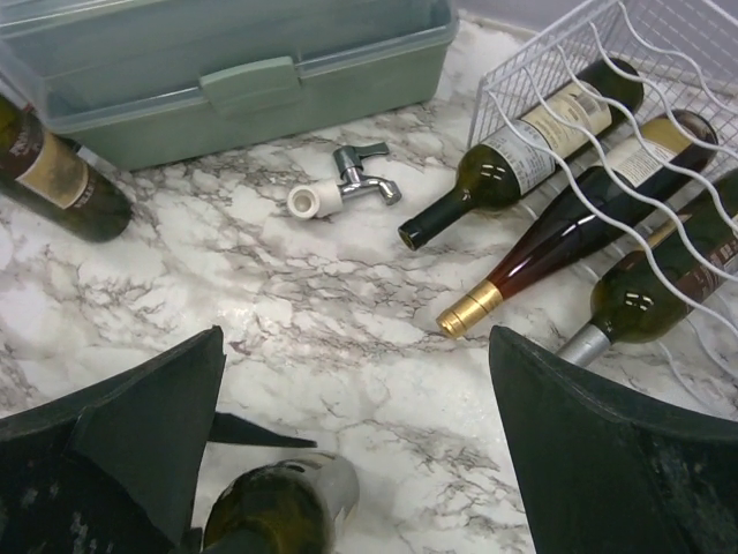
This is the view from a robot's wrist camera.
### Which direction, left or right as seen by the camera, moves the white cap located at [308, 201] horizontally farther from the green wine bottle located at [44, 176]?
right

### If you widened the canvas to add room next to the green wine bottle located at [44, 176] on the side away from the white cap located at [308, 201], which edge would you extend, right or left?
left

